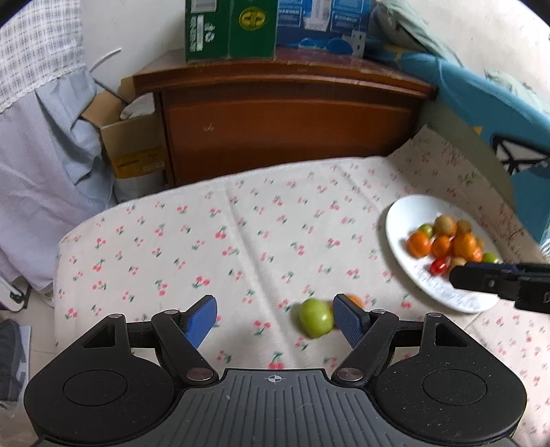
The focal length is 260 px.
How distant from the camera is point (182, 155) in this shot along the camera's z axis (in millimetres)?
354

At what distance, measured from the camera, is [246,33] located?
238mm

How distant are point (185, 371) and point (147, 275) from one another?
21.2cm

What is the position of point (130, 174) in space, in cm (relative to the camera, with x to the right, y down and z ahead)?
(-31.0, -13.4, 47.4)

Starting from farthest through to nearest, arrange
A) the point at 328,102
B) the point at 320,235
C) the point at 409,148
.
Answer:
the point at 409,148, the point at 328,102, the point at 320,235

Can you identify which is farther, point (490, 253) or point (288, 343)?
point (490, 253)

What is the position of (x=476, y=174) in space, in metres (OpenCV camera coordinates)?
(0.322, -0.101, 0.309)

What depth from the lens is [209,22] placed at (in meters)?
0.218

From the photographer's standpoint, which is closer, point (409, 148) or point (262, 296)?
point (262, 296)

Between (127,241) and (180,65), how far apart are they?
0.228 m

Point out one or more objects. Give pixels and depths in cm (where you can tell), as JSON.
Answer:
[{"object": "plate", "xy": [398, 220], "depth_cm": 31.6}, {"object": "green box", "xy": [230, 31], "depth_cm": 23.1}, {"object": "blue box", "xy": [323, 24], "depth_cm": 41.1}, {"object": "blue cushion", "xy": [498, 113]}, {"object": "wooden cabinet", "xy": [285, 130], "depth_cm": 36.8}, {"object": "loose orange", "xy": [355, 300]}]

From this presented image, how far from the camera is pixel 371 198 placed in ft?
1.165

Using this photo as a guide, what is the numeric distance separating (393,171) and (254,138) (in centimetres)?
24.7

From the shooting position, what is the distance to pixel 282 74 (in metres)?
0.286

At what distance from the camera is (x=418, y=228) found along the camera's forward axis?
29.8 centimetres

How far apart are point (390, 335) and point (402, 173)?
1.359 feet

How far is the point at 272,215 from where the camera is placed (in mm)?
313

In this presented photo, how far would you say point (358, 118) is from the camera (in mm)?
376
